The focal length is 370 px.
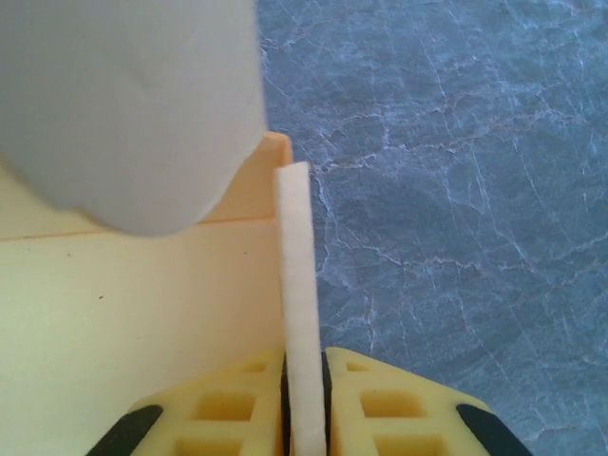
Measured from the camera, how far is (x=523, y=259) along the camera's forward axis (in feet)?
0.508

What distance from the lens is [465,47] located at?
0.575 ft

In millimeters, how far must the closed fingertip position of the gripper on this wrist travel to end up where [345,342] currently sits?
47

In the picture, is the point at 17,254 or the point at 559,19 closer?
the point at 17,254

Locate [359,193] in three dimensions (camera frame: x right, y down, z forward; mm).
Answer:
(21, -13, 152)

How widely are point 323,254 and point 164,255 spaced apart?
0.189ft

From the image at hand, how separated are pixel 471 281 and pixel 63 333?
5.88 inches

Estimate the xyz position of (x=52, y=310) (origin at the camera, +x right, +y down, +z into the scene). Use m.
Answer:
(-0.084, 0.028, 0.120)

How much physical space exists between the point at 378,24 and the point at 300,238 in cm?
14.9

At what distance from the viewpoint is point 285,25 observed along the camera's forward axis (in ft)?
0.541

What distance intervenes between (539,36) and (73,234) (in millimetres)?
225

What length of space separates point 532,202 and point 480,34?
0.281ft

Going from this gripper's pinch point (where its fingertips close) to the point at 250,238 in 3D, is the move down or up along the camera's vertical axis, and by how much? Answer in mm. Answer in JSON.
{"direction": "up", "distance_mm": 30}

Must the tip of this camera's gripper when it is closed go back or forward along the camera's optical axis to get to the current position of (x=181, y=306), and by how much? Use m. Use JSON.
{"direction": "forward", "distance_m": 0.033}

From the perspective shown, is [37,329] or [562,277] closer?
[37,329]

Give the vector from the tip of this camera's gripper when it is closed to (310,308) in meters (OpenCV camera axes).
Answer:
(0.000, -0.021, -0.031)

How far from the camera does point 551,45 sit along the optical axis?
18.3 cm

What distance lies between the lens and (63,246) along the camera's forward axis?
0.123 metres

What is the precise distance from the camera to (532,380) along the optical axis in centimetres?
14.4

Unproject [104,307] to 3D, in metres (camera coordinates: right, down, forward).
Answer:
(-0.068, 0.027, 0.123)

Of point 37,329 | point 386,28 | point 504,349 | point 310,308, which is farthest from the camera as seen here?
point 386,28

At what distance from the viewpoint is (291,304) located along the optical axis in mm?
62

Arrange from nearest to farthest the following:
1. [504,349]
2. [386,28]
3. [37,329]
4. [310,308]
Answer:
1. [310,308]
2. [37,329]
3. [504,349]
4. [386,28]

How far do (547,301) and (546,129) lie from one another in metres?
0.079

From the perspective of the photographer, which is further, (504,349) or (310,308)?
(504,349)

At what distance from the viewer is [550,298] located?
0.152 metres

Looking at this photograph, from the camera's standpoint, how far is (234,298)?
12.9 centimetres
